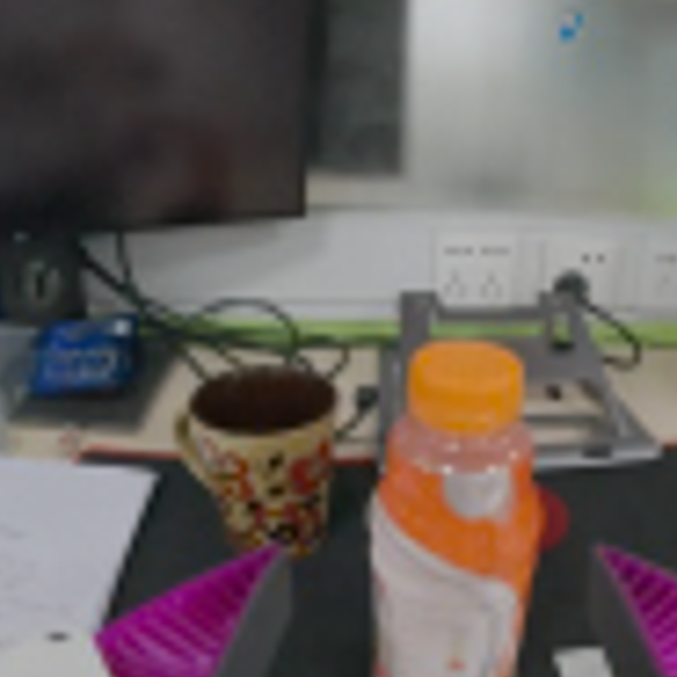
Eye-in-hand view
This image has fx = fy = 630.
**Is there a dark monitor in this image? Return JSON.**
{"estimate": true}

